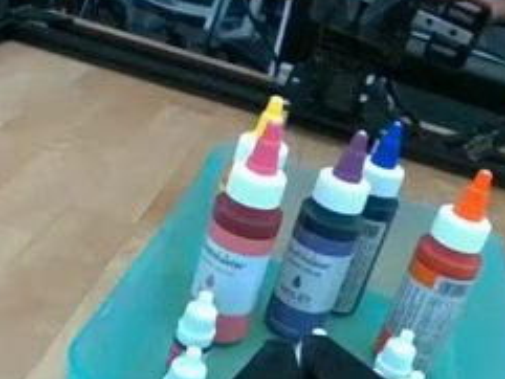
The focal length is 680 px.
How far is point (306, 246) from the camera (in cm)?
35.7
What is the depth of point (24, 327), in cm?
33.7
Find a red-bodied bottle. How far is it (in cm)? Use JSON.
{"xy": [239, 237], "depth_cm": 33.3}
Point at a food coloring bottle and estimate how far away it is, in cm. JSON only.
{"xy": [327, 227], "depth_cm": 35.0}
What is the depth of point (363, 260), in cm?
40.1
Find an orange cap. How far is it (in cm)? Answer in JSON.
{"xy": [472, 202], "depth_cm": 34.0}
